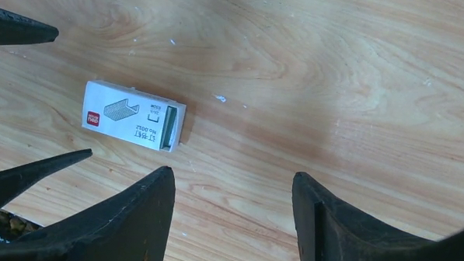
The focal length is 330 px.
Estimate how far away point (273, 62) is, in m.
0.200
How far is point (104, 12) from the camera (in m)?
0.211
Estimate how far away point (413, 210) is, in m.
0.203
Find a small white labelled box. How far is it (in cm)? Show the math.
Location: (126, 113)
Endpoints: (83, 101), (181, 130)
Size in the image = √((181 - 83)² + (130 - 101)²) = 102 px
True size ≈ 6.4 cm
Depth = focal length × true size / size in the image = 330 × 6.4 / 102 = 20.7 cm
